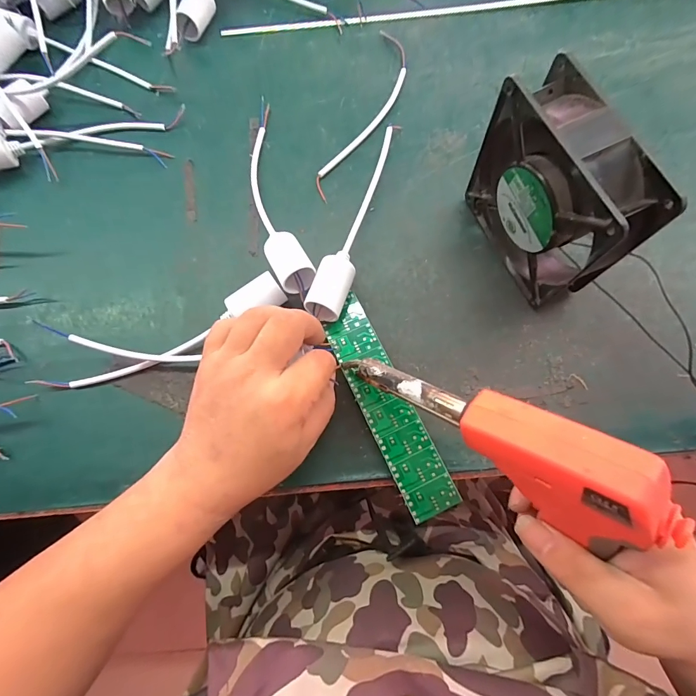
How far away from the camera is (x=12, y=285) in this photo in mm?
325

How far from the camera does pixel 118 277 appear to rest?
32.8cm

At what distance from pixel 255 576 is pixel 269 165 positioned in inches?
15.75

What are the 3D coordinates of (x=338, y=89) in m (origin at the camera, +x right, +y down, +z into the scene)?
(-0.009, -0.258, 0.373)

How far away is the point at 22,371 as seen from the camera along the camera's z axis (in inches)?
12.06

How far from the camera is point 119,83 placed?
0.385 meters

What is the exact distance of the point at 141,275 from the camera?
0.328m

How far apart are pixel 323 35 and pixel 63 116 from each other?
277 mm

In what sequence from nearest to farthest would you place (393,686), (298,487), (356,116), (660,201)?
(393,686) → (660,201) → (298,487) → (356,116)

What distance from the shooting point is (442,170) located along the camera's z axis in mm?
345

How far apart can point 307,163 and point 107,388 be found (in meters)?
0.265

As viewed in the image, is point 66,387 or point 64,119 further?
point 64,119

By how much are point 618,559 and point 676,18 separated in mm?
521

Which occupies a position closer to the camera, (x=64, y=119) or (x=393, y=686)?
(x=393, y=686)

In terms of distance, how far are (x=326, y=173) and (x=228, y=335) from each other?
0.197 metres

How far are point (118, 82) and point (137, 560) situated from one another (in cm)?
44.5

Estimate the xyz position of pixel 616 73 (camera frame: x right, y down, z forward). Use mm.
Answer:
(261, -266, 364)

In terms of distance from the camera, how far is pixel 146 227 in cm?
34.4

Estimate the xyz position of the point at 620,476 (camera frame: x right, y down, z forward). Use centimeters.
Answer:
(10.9, 5.1, 14.9)

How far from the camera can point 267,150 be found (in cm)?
35.6

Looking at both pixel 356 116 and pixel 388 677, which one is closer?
pixel 388 677

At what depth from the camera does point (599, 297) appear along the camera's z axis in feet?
1.005

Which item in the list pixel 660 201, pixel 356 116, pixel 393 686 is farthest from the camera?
pixel 356 116
